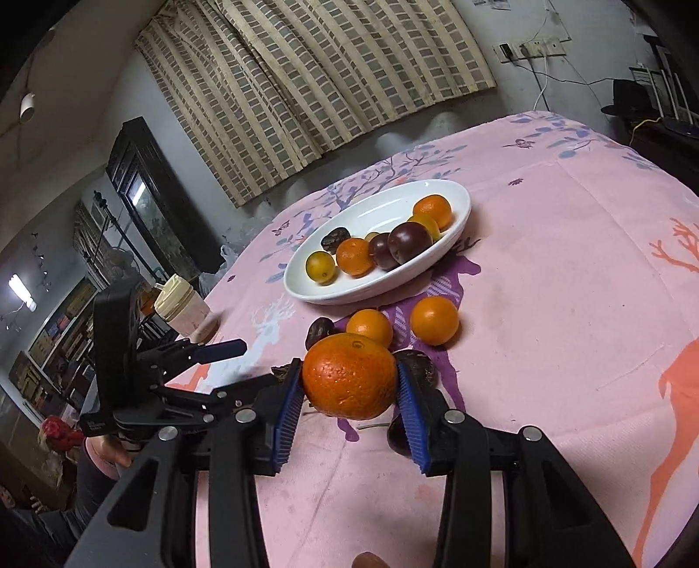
Is the large orange at pixel x=349, y=375 less than 20 cm from the camera?
(A) Yes
(B) No
A
Is the point at x=430, y=105 less than 200 cm from the camera?
(A) Yes
(B) No
A
Is the pink tablecloth at pixel x=567, y=271 less than 40 cm from the camera?
(A) No
(B) Yes
B
Is the white plate at pixel x=454, y=232 less than 40 cm from the camera?
(A) No
(B) Yes
B
